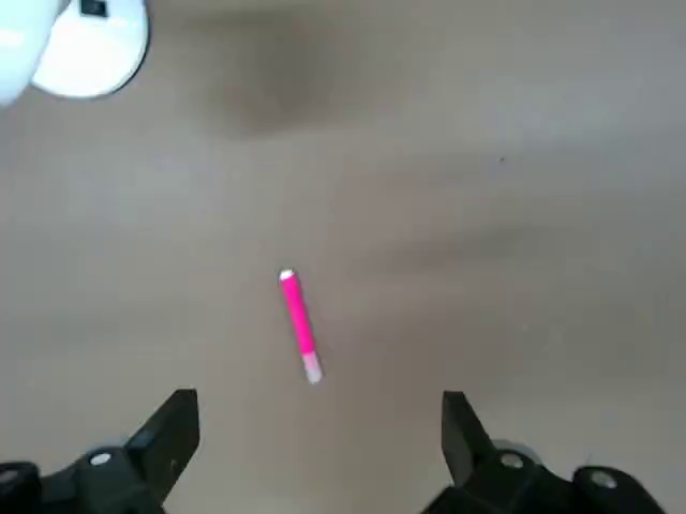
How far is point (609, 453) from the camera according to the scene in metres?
0.525

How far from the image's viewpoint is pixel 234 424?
491mm

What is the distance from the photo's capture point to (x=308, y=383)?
48.4 centimetres

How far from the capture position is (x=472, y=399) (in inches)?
19.63

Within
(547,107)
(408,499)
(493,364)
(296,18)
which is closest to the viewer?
(296,18)

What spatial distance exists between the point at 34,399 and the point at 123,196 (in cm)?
26.3

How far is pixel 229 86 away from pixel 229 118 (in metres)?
0.031

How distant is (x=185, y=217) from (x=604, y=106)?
454mm

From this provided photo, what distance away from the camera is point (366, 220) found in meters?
0.446

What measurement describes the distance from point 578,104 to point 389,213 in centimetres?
22.7

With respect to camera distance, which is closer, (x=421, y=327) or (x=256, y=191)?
(x=256, y=191)

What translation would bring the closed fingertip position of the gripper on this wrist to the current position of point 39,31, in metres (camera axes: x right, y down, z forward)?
(-0.136, -0.160, 0.038)

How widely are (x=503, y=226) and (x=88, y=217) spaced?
44.3cm

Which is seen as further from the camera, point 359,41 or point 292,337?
point 292,337

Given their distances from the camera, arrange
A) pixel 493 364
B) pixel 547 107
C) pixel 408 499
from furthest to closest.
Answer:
pixel 408 499 → pixel 493 364 → pixel 547 107

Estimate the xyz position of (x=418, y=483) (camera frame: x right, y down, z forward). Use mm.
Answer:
(93, 278, 521)

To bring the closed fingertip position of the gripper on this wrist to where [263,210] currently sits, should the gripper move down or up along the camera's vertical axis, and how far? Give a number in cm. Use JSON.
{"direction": "up", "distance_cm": 10.6}

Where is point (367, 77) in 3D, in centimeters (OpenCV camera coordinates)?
(2.2, -18.6, 41.5)

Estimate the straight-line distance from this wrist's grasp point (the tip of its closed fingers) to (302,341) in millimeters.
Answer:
311

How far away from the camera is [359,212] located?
17.49 inches

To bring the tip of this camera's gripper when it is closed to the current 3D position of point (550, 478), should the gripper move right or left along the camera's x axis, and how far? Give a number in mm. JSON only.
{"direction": "right", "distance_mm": 57}

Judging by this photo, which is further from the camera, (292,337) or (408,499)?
(408,499)

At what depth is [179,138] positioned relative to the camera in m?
0.420

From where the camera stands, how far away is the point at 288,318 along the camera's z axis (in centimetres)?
46.6

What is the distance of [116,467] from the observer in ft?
0.308

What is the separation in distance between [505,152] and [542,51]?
0.342 feet

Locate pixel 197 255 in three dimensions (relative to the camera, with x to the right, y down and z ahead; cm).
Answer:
(-15.8, -0.8, 44.6)
